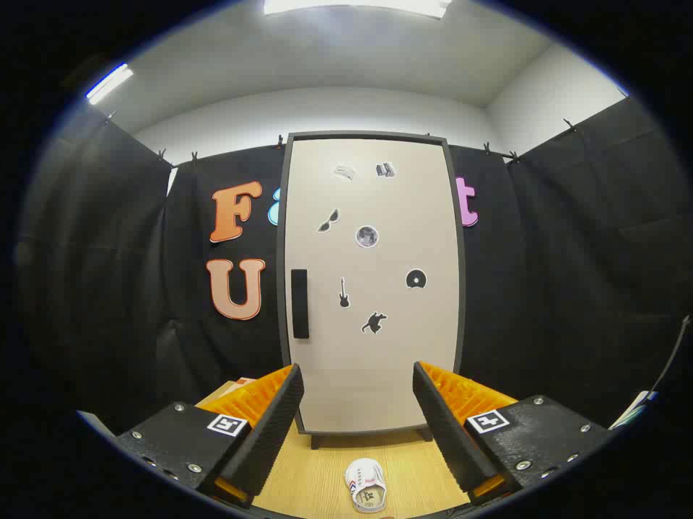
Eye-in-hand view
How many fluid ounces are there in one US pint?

16 fluid ounces

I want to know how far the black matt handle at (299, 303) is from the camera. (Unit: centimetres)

38.4 cm

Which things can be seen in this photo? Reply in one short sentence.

There is a pale cabinet with stickers, a small white shoe, colourful letters, black curtains and two gripper fingers.

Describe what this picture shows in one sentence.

A wide-angle view past an open gripper shows a pale cabinet door decorated with stickers, with a small white shoe in front of it and black curtains with colourful letters behind.

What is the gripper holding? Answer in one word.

Nothing

